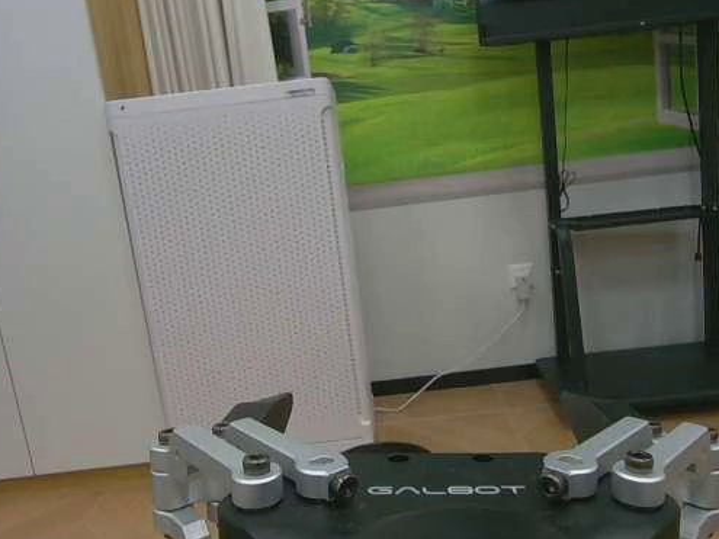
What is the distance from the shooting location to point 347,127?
195.3cm

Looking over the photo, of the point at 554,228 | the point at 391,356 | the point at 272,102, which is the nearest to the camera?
the point at 272,102

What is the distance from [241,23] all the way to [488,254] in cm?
110.8

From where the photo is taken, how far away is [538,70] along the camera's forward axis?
5.937 ft

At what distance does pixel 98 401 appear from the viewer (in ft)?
5.407

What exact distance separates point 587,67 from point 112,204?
1554 millimetres

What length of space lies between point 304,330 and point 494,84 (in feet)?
3.503

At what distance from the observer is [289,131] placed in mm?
1458

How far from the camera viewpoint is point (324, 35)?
1.929 meters

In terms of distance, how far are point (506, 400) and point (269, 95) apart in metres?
1.252

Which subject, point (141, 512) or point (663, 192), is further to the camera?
point (663, 192)

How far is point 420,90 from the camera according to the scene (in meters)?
1.942

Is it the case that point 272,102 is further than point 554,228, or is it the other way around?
point 554,228

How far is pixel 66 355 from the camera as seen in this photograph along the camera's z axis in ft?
5.347

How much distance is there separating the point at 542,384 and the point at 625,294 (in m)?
0.448

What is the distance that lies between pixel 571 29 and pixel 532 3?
139mm

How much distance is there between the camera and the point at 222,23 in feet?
5.882

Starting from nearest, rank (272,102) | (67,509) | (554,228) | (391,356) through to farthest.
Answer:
(272,102) → (67,509) → (554,228) → (391,356)

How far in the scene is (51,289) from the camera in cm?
159.9

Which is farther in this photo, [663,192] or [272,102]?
[663,192]

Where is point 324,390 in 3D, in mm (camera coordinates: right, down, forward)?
(-93, 329, 1569)

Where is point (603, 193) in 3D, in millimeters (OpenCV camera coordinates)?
(862, -267, 1966)

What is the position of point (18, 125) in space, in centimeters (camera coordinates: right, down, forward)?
(-87.6, -37.0, 152.8)
